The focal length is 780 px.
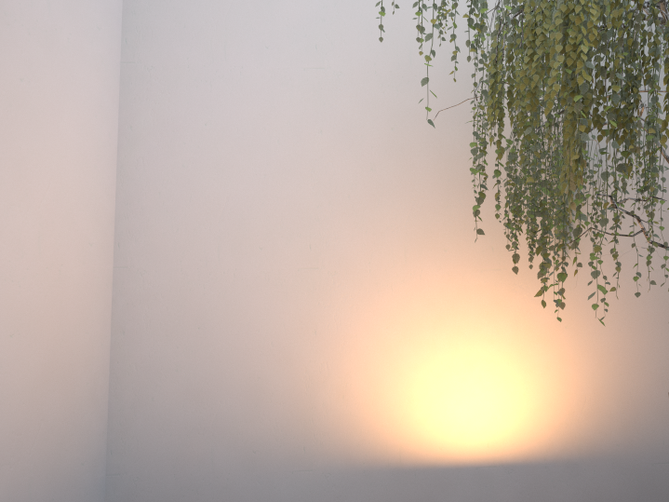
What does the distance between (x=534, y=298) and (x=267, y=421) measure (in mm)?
1257

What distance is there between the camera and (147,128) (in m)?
3.81

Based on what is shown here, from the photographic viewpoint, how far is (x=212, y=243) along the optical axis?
12.2ft

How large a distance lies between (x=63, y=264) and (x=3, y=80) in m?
0.71

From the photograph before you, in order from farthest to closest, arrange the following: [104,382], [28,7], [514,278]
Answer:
1. [104,382]
2. [514,278]
3. [28,7]

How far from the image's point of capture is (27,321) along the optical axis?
3228 mm

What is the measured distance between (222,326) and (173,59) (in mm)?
1176

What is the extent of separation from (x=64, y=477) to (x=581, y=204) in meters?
2.30

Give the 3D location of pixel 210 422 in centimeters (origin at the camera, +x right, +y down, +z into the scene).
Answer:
(-49, 74, 367)

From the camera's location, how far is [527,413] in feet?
11.1

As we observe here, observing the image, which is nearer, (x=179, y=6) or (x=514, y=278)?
(x=514, y=278)

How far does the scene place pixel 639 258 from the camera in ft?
10.9

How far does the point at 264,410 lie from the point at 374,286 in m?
0.70

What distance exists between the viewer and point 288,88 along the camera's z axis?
3694mm

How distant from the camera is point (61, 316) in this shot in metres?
3.43

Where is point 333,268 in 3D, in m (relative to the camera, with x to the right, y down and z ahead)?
(0.00, 0.08, 3.60)

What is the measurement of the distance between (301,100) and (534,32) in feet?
5.73

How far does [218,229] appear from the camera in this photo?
3719mm

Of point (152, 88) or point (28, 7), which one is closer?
point (28, 7)

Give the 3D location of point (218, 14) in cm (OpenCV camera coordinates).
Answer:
(-49, -102, 378)

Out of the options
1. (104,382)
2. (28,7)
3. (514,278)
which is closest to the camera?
(28,7)

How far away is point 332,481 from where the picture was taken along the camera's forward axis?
355 cm
